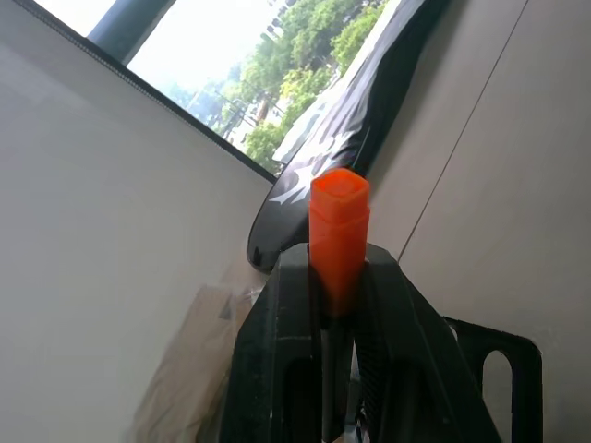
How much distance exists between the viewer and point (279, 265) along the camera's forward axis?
0.079 m

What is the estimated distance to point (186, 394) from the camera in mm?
353

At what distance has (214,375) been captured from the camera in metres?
0.332

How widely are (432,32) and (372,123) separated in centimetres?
14.3

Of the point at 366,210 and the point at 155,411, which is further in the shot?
the point at 155,411

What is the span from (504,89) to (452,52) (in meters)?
0.115

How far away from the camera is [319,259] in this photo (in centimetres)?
7.7

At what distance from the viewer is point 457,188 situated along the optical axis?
9.73 inches

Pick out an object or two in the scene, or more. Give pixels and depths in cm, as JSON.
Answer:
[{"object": "orange-capped pen", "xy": [338, 238], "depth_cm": 7.1}]

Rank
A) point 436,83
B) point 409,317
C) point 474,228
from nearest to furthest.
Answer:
point 409,317 → point 474,228 → point 436,83

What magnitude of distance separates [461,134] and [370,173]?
0.309 ft

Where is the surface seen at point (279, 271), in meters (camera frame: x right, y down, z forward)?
(-0.003, 0.010, 0.076)

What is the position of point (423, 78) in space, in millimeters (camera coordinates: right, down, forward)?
(131, -148, 371)

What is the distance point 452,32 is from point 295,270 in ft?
1.322

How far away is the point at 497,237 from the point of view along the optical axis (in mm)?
200

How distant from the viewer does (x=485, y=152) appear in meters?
0.246

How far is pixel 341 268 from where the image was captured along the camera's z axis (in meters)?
0.075

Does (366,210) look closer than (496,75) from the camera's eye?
Yes
